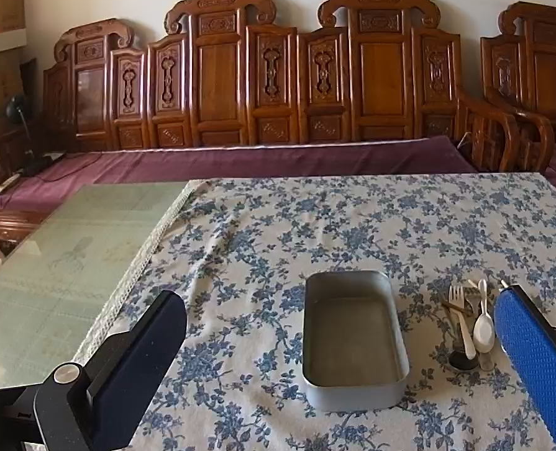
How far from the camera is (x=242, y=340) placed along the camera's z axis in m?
0.534

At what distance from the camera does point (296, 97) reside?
1.548 meters

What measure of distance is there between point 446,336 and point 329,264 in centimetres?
24.9

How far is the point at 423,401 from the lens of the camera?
0.406 meters

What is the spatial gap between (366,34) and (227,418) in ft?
4.910

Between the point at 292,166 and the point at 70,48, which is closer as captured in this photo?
the point at 292,166

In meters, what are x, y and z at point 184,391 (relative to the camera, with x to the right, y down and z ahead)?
(-0.128, 0.217, 0.459)

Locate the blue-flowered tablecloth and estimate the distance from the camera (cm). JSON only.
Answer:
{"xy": [404, 234], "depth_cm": 72.2}

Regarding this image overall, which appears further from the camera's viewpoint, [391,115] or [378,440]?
[391,115]

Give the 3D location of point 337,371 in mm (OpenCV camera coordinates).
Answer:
(71, 191, 468)

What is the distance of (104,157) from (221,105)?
24.35 inches

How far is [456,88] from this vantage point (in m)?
1.415

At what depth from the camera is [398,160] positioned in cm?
133.4

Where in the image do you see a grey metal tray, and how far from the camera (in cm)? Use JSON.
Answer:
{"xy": [354, 337], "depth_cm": 51.5}

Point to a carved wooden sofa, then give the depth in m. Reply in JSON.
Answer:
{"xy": [279, 110], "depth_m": 1.576}

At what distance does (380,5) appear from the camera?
135.7 cm

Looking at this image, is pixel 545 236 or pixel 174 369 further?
pixel 545 236

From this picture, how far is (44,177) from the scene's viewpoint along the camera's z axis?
1492 mm

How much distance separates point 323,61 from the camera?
149.1 centimetres

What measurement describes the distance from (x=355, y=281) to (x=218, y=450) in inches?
12.54
